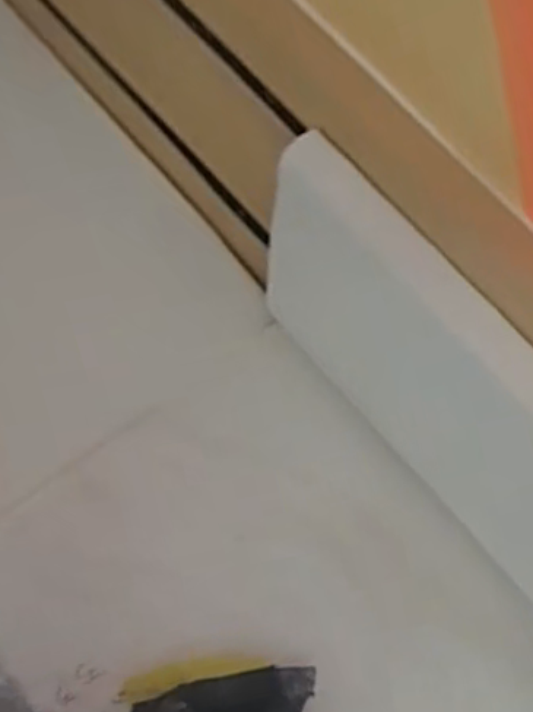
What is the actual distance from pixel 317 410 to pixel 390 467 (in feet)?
0.45

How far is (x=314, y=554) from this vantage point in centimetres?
116.8

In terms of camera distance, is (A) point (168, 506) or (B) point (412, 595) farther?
(A) point (168, 506)

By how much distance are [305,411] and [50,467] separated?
1.247 ft

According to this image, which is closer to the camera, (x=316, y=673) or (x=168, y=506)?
(x=316, y=673)

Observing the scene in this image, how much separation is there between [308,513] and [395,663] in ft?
0.80

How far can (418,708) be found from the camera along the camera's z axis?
102.9 centimetres

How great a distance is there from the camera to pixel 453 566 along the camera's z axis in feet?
3.67

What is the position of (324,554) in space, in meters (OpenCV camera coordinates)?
(0.081, 0.277, 1.164)

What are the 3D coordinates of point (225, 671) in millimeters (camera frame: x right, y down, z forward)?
(-51, 393, 1025)

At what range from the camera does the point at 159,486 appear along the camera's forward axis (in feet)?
4.08

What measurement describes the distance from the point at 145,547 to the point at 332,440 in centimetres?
30.6

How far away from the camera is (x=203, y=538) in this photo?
47.32 inches

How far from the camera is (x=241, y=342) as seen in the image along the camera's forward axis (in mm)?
1332

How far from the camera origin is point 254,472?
1.25 metres

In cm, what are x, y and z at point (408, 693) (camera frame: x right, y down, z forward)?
(17.9, 42.6, 103.7)

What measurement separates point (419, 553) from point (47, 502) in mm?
524

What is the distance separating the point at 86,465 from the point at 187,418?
0.532ft

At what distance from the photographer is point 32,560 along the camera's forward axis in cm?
115.8

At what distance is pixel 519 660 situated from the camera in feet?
3.35
